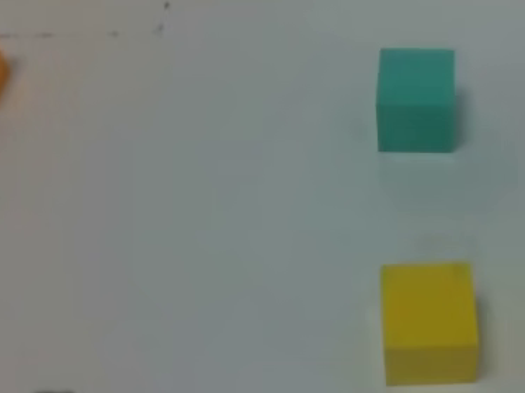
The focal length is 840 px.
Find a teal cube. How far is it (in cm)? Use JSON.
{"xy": [416, 80], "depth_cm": 44.0}
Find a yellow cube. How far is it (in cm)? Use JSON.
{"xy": [431, 337], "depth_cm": 35.1}
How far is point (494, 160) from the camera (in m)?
0.450
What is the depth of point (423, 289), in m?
0.364
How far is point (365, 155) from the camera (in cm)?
45.8
